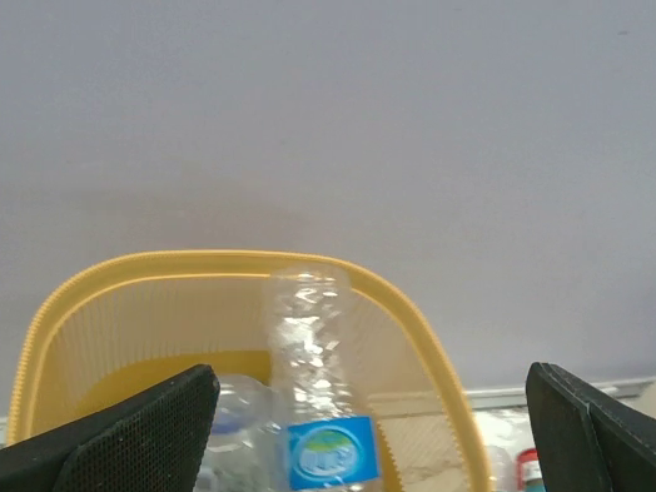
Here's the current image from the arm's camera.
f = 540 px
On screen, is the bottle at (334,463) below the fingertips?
Yes
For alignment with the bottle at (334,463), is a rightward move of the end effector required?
No
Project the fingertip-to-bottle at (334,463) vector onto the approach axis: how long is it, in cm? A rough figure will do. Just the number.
5
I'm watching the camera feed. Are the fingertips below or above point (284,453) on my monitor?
Above
